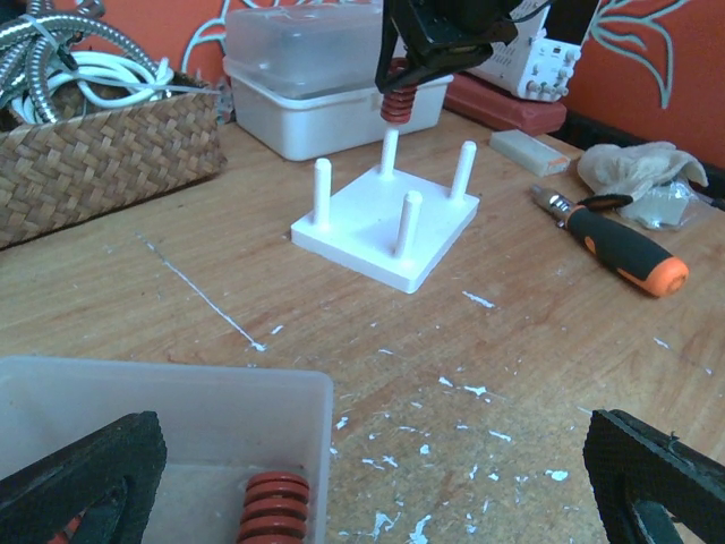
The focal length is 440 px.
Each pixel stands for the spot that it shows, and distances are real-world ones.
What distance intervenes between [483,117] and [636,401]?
1.562 feet

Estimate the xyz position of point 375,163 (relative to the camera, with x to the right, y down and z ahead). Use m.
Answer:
(0.006, -0.134, 0.520)

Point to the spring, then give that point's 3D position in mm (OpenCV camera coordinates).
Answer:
(398, 104), at (25, -156, 398)

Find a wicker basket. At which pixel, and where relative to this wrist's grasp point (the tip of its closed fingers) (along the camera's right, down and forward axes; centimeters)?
(102,159), offset (-21.8, -12.9, 25.9)

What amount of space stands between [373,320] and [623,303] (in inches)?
8.43

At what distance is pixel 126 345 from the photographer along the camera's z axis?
28.5 cm

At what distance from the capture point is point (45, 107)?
0.333m

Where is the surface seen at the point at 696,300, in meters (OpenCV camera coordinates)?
(0.283, 0.020, 0.379)

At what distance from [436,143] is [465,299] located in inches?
12.10

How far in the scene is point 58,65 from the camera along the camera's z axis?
0.364 meters

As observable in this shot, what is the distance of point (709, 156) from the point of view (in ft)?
1.932

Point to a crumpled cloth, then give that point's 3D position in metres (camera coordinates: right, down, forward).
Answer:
(640, 170), at (0.277, -0.109, 0.448)

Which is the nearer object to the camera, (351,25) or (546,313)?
(546,313)

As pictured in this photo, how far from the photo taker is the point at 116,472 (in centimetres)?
7.9

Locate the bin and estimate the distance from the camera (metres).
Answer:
(170, 397), 0.199 metres

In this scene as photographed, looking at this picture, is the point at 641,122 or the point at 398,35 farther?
the point at 641,122

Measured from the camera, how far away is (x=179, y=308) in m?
0.314

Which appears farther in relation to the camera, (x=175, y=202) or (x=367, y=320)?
(x=175, y=202)

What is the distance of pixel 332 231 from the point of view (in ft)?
1.246

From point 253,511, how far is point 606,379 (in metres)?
0.243

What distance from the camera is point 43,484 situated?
0.063 meters
